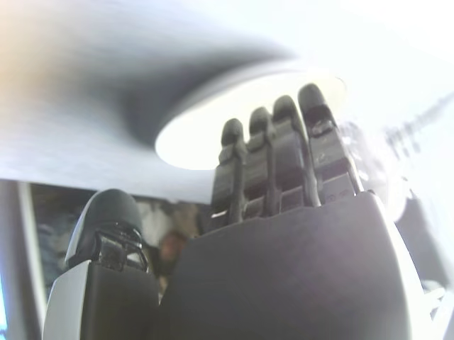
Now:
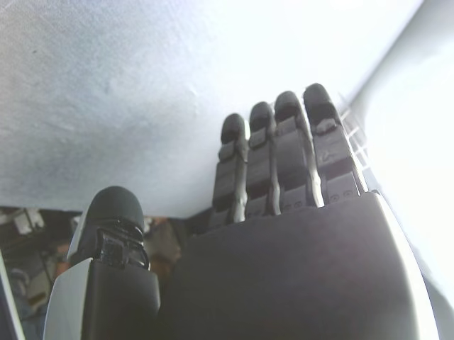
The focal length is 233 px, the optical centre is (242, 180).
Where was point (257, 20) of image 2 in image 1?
out of view
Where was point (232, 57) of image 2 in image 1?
[337, 36]
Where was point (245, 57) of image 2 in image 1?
[350, 38]
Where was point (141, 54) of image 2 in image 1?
[234, 17]
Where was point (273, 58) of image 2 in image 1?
[380, 43]
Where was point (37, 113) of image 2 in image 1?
[88, 85]
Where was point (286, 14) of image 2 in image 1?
out of view
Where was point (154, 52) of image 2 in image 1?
[251, 17]
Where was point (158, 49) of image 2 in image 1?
[257, 13]
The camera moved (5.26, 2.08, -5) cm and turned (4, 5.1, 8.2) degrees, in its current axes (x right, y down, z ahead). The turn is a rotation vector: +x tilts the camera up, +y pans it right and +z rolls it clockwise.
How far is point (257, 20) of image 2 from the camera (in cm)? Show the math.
Same point in image 1: out of view, so can't triangulate
Depth ≈ 21.6 cm
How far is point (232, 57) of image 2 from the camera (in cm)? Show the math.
Same point in image 1: (337, 36)
Lens distortion: small
With the camera's turn undone = (337, 36) rotated by (-4, -5.1, -8.2) degrees = (292, 51)
Parallax in x = 292 - 232 = 60 px
Pixels from centre = 292 - 242 = 50 px
Depth = (focal length · move right - pixels from centre · move ahead) / parallax = (233 · 5.26 - 50 · (-5)) / 60 = (1225.58 - (-250)) / 60 = 1475.58 / 60 = 24.6 cm
